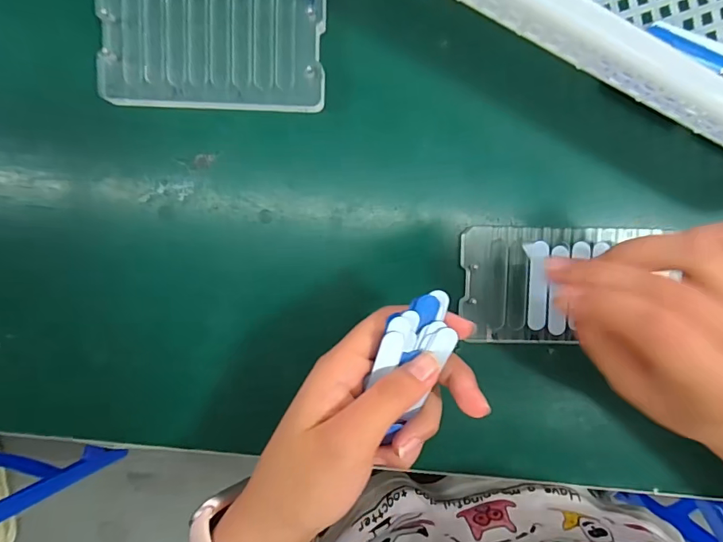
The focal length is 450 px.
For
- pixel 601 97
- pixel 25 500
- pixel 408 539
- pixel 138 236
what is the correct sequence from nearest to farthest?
1. pixel 408 539
2. pixel 601 97
3. pixel 138 236
4. pixel 25 500

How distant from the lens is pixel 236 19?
260mm

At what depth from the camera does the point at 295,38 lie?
0.26 meters

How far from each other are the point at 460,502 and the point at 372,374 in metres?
0.14

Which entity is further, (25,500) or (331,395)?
(25,500)

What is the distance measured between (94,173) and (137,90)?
0.06 metres

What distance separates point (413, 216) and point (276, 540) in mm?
183

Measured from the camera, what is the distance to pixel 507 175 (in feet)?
0.88

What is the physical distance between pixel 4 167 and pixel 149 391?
15.5 centimetres

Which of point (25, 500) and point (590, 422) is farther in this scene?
point (25, 500)

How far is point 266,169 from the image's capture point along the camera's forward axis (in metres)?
0.27

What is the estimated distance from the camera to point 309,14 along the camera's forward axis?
0.836 ft

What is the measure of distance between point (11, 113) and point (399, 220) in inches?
9.25

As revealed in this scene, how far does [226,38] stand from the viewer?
26.1 cm

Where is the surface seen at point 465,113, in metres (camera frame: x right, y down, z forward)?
(0.061, -0.091, 0.263)

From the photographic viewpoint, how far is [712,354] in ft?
0.51

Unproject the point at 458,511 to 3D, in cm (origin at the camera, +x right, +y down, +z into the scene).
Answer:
(6.0, 14.7, 26.6)

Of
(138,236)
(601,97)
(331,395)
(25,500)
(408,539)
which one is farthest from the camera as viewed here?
(25,500)

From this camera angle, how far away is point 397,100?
0.27 m

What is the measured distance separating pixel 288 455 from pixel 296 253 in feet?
0.40

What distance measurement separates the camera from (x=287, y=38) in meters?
0.26

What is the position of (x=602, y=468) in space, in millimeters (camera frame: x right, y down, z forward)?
(151, 123, 267)
